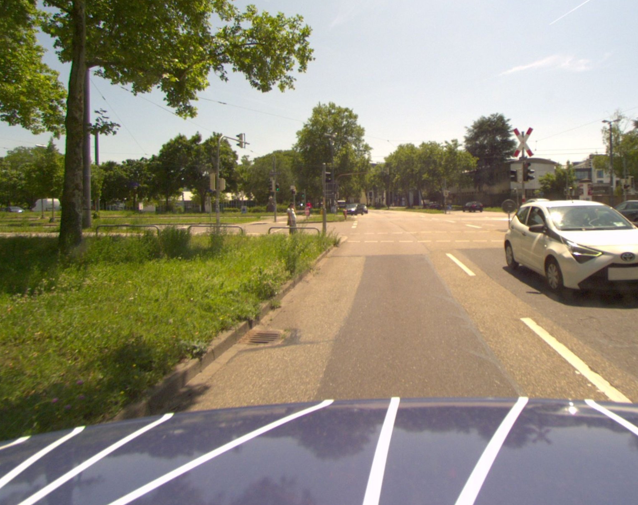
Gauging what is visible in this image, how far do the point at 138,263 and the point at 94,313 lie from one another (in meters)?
2.78

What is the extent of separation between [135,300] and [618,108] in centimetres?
5970

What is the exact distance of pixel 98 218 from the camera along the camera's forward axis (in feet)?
66.9

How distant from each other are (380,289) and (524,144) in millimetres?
11129

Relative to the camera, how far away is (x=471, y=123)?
6491cm

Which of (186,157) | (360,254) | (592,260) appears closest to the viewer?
(592,260)

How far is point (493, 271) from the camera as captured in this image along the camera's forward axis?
7.79m

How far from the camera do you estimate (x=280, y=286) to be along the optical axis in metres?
6.77

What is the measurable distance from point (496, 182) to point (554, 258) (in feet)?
217

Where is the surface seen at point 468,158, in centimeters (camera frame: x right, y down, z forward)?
(2611, -1610, 6065)

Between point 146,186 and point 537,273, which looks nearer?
point 537,273

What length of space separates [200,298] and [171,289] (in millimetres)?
999

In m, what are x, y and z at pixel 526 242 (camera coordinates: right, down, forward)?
(3.92, -0.15, 6.49)

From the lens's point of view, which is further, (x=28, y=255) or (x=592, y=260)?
(x=28, y=255)

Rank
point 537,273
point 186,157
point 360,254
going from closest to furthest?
point 537,273 < point 360,254 < point 186,157

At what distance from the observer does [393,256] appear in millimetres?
10721

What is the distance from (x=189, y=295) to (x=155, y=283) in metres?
1.55

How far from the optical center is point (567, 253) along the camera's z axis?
5.73 meters

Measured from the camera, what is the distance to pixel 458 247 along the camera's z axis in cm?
1153

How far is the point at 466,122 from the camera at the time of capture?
217 ft

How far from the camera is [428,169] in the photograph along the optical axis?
240ft

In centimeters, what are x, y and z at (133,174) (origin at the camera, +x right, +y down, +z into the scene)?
(-3135, -1404, 7341)
